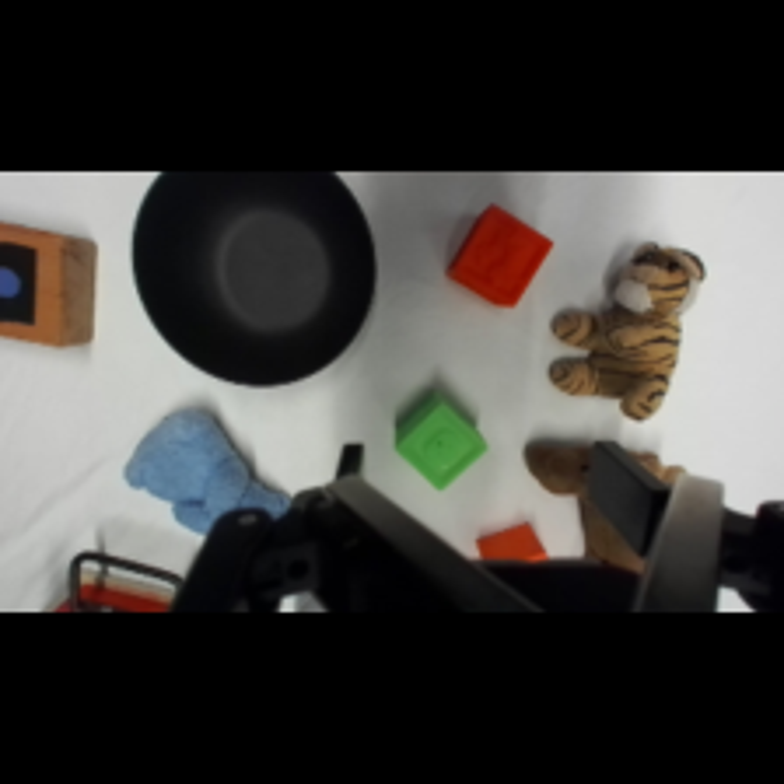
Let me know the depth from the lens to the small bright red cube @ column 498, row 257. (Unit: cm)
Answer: 31.7
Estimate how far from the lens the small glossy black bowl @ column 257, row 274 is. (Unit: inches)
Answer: 14.2
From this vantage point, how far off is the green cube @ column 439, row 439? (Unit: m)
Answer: 0.349
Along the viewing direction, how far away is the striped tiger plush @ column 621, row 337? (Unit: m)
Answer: 0.320
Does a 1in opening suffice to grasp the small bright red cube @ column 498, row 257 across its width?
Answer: no
